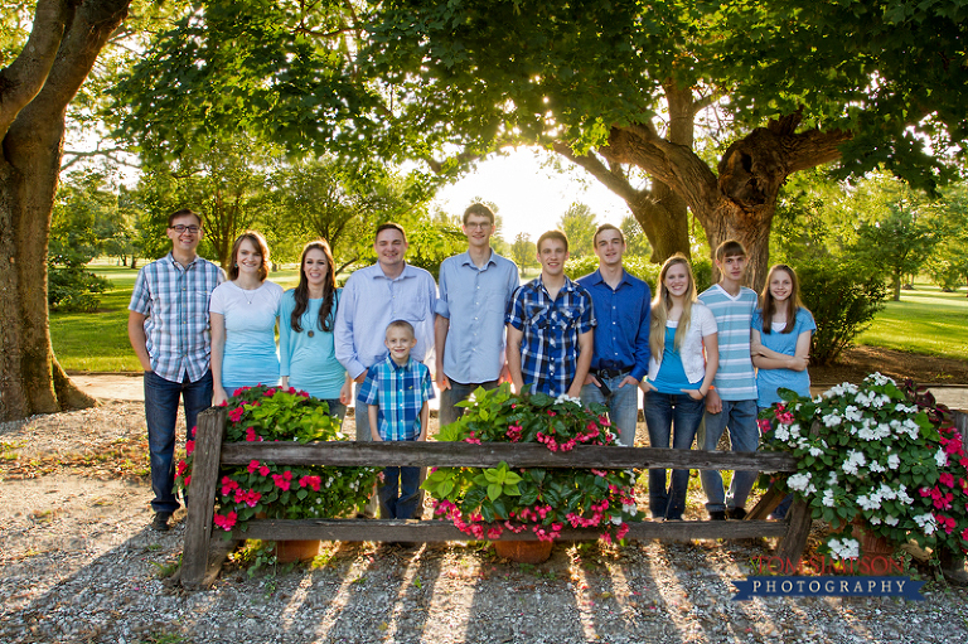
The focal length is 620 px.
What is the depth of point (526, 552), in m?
3.869
